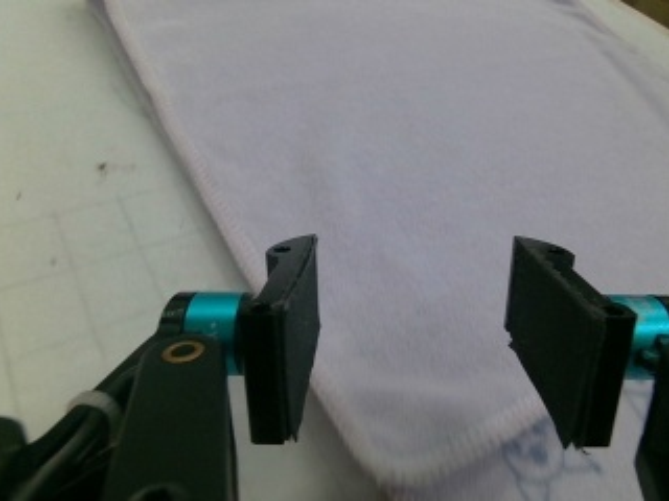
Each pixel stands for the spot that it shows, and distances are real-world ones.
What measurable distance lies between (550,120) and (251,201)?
18.8 cm

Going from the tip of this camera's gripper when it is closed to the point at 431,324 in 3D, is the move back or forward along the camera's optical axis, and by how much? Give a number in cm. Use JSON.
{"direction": "forward", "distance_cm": 4.0}

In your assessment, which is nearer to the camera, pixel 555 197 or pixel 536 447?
pixel 536 447

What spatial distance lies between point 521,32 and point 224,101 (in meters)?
0.250

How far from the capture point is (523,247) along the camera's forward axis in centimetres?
9.2

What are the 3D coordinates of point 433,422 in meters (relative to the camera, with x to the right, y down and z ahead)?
(0.029, 0.050, 0.130)

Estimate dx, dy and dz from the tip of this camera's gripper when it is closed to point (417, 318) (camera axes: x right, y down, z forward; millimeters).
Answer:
(10, 16, 40)

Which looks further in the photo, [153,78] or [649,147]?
[649,147]

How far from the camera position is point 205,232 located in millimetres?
161

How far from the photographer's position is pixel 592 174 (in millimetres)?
230

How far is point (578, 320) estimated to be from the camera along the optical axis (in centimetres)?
7.2

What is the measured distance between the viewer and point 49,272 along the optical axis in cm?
14.1

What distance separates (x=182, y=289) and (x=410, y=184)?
104mm

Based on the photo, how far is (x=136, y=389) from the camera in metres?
0.063

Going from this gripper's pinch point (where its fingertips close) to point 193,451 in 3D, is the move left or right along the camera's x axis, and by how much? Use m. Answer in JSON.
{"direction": "left", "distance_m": 0.035}

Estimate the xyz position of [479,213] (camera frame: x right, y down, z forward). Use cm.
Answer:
(6.3, -1.6, 19.2)

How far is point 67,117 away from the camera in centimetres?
18.6

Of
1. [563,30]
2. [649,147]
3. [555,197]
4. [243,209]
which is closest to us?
[243,209]

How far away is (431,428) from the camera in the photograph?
0.423 feet

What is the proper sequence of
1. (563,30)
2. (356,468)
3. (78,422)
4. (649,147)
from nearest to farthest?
(78,422)
(356,468)
(649,147)
(563,30)

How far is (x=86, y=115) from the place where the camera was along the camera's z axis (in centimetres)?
18.8

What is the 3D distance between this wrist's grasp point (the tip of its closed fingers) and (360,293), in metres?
0.045

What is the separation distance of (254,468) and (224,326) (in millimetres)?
56

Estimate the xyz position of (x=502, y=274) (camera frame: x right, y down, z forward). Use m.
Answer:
(0.066, 0.009, 0.172)

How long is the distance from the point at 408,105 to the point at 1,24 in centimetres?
19.3

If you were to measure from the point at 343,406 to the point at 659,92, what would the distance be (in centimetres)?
34.5
